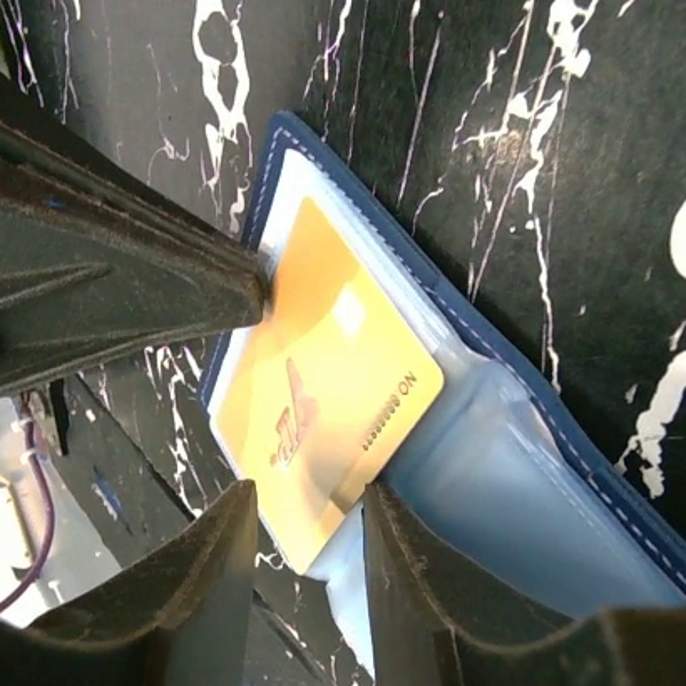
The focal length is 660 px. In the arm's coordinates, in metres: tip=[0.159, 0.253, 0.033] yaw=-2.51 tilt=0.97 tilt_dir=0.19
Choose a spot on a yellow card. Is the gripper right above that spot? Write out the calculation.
Yellow card: at (315, 402)
Where the gripper would land: (338, 482)
Error right in the picture ≈ -0.010 m
Error up in the picture ≈ 0.016 m
Picture right, in the arm's axes = (cos(yaw), sin(yaw)) = (cos(-2.51), sin(-2.51)) = (-0.807, -0.590)
Picture up, in the arm's axes = (-sin(yaw), cos(yaw)) = (0.590, -0.807)
Move = error right × picture right + error up × picture up = -0.010 × (-0.807, -0.590) + 0.016 × (0.590, -0.807) = (0.018, -0.007) m
Target = tip + move = (0.159, 0.253) + (0.018, -0.007) = (0.177, 0.246) m
Distance to move = √(0.018² + (-0.007)²) = 0.019 m
Lined up (within 0.02 m)? 0.019 < 0.02, so yes
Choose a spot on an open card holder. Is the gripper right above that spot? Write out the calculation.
Open card holder: at (532, 452)
Where the gripper would land: (338, 482)
Error right in the picture ≈ 0.045 m
Error up in the picture ≈ 0.029 m
Picture right, in the arm's axes = (cos(yaw), sin(yaw)) = (cos(-2.51), sin(-2.51)) = (-0.807, -0.590)
Picture up, in the arm's axes = (-sin(yaw), cos(yaw)) = (0.590, -0.807)
Move = error right × picture right + error up × picture up = 0.045 × (-0.807, -0.590) + 0.029 × (0.590, -0.807) = (-0.019, -0.050) m
Target = tip + move = (0.159, 0.253) + (-0.019, -0.050) = (0.140, 0.203) m
Distance to move = √((-0.019)² + (-0.050)²) = 0.053 m
Lined up (within 0.02 m)? 0.053 ≥ 0.02, so no
